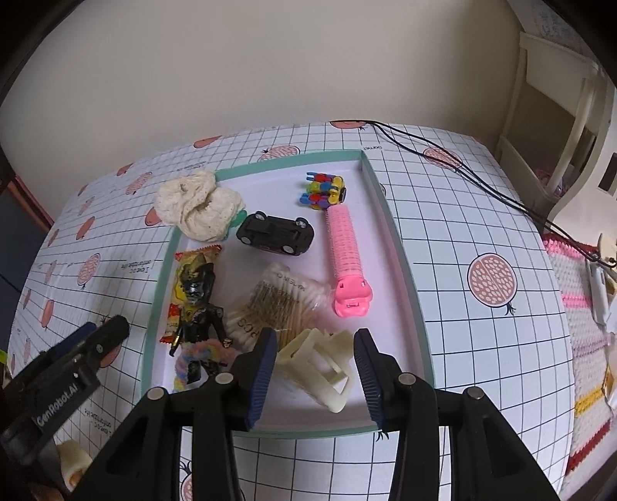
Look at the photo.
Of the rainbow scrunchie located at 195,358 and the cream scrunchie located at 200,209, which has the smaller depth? The rainbow scrunchie.
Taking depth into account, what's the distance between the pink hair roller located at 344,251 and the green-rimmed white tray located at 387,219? Around 6.0 cm.
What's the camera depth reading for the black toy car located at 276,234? Around 21.5 cm.
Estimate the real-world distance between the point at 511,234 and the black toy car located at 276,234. Around 28.2 cm.
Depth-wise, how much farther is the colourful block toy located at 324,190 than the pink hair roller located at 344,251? Around 3.3 cm.
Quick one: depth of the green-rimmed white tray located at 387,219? Around 21.8 cm.
